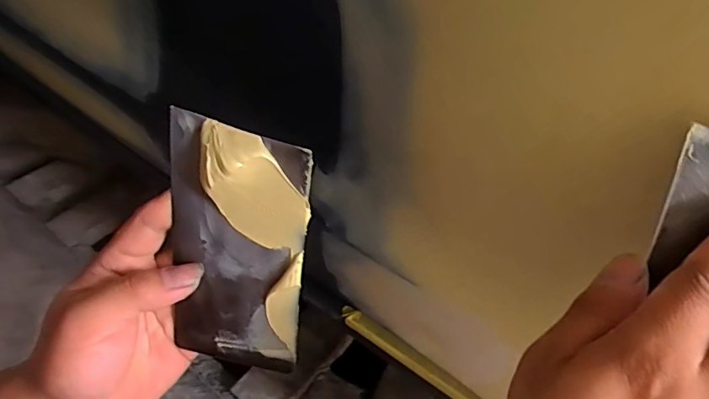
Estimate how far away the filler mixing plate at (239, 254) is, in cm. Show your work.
Endpoints: (241, 130), (228, 361)
Actual size ≈ 12.0 cm
Apparent size = sqrt((241 - 228)^2 + (361 - 130)^2) = 231 px
Focal length ≈ 480 px
Depth = focal length * actual size / apparent size = 480 * 12.0 / 231 = 24.9 cm
